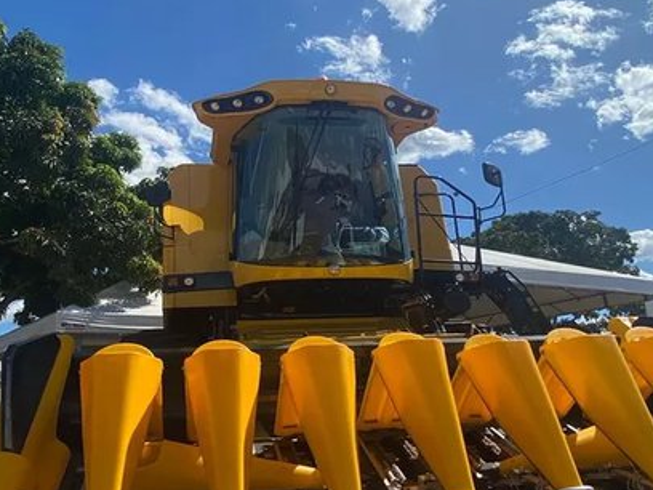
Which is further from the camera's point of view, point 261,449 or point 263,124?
point 263,124

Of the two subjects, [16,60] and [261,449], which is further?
[16,60]

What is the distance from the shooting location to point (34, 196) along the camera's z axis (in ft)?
44.5

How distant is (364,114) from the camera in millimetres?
5324

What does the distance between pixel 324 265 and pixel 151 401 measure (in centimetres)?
180

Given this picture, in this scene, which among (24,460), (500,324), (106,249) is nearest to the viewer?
(24,460)

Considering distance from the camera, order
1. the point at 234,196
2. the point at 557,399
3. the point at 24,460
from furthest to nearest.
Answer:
the point at 234,196
the point at 557,399
the point at 24,460

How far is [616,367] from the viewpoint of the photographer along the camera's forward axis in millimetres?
3633

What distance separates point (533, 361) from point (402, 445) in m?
1.10

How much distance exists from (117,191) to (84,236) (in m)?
1.34

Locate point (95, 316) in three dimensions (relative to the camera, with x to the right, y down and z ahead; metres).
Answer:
(-3.69, 1.14, 11.06)

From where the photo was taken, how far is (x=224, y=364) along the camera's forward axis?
3267mm

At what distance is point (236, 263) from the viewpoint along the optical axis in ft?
16.4

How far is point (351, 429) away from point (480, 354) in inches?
32.8

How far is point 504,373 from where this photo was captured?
353 cm

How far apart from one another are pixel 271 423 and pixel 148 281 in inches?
424

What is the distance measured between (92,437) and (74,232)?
1126cm

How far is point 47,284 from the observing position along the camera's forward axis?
14.8 meters

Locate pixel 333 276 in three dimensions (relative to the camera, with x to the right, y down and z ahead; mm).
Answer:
(48, 215, 4778)

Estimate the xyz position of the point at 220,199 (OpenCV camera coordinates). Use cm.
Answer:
(-87, -37, 567)

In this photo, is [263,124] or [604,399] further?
[263,124]

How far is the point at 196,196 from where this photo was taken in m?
5.68

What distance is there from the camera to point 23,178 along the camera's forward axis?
13.4 m
